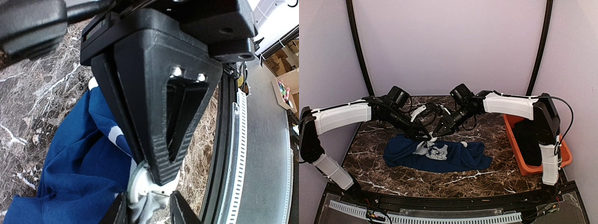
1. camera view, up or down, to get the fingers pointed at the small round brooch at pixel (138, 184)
up
